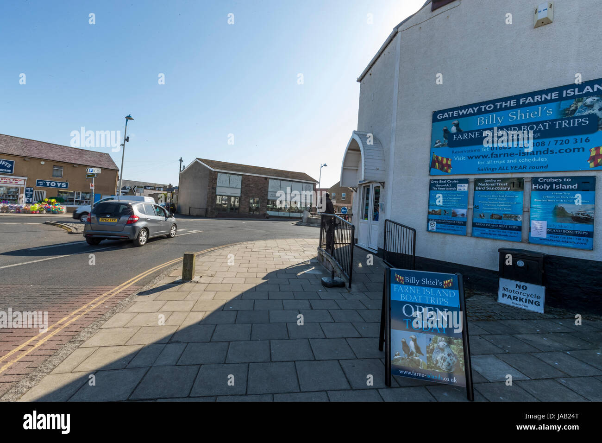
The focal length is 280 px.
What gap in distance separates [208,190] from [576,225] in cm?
3396

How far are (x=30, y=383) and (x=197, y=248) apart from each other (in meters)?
7.81

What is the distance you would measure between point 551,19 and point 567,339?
5.99m

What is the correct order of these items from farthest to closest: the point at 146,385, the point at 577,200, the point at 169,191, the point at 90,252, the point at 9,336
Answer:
the point at 169,191 > the point at 90,252 > the point at 577,200 > the point at 9,336 > the point at 146,385

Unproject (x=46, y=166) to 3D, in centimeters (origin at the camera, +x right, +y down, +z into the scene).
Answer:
(-2706, -583, 2961)

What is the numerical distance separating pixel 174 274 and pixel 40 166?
34.1 meters

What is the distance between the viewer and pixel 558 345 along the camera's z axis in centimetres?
385

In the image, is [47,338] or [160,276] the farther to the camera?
[160,276]

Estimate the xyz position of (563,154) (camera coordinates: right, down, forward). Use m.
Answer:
(5.01, -1.28, 5.32)

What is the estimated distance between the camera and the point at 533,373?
3039mm

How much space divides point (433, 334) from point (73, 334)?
13.9ft

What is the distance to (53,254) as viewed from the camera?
7.99 meters

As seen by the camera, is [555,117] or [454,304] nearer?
[454,304]

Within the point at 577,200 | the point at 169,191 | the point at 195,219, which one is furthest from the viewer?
the point at 169,191

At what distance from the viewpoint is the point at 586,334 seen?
4.29 meters

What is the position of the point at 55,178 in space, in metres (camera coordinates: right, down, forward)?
(-26.59, -4.64, 30.19)

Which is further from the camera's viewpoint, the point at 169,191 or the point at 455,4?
the point at 169,191

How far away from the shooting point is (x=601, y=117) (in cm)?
500

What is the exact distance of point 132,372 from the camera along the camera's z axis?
8.84 ft

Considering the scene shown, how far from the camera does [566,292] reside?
206 inches

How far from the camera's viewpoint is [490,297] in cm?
594

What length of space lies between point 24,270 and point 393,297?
25.3ft

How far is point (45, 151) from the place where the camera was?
101 feet
